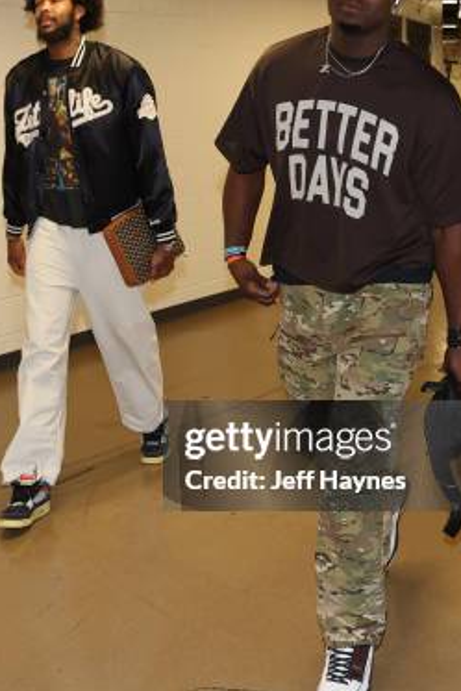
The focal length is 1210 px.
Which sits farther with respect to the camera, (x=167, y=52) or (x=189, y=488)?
(x=167, y=52)

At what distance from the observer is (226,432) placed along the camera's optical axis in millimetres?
3721

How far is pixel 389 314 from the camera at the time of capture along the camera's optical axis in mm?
2512

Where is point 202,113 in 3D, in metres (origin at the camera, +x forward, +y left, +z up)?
(6.79, 0.16, 1.31)

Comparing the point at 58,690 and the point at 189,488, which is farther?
the point at 189,488

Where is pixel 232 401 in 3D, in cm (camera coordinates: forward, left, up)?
(490, -1, -22)

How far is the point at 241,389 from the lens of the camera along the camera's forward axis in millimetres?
5105

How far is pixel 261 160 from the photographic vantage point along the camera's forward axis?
2.77m

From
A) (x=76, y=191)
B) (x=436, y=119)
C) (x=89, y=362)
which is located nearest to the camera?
(x=436, y=119)

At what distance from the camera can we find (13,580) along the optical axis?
3234 mm

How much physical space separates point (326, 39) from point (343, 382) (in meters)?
0.73

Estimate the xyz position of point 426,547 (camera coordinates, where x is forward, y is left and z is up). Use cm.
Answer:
(347, -56, -57)

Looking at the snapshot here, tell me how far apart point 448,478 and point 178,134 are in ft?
12.5

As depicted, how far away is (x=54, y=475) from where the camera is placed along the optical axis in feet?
11.9

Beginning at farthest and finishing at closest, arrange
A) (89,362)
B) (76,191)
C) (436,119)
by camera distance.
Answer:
(89,362)
(76,191)
(436,119)

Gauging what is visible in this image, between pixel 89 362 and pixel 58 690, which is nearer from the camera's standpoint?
pixel 58 690

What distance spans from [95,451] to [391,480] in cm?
189

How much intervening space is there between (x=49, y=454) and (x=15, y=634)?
764 mm

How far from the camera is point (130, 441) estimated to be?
4.41 metres

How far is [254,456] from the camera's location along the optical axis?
3.45m

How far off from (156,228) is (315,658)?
147cm

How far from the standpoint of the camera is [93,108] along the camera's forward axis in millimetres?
3549

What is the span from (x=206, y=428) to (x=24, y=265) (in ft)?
3.03
